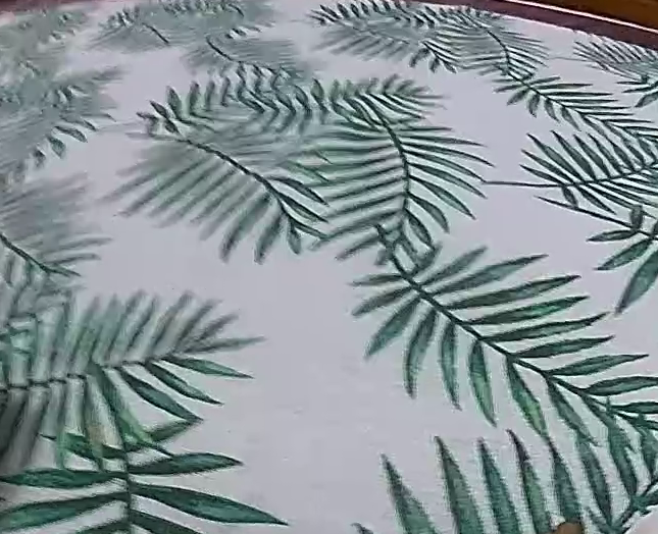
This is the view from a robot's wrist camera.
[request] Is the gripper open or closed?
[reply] The gripper can't be seen clearly enough in this photo to tell.
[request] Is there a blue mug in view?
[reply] No, there is no blue mug in view.
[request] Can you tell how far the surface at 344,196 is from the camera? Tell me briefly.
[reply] It's roughly 25.3cm from the lens.
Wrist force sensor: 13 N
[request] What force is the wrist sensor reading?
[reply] The wrist force sensor reads 13 N.
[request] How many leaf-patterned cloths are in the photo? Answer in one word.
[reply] One
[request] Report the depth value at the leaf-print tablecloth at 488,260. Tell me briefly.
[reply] Its depth is about 21.7cm.
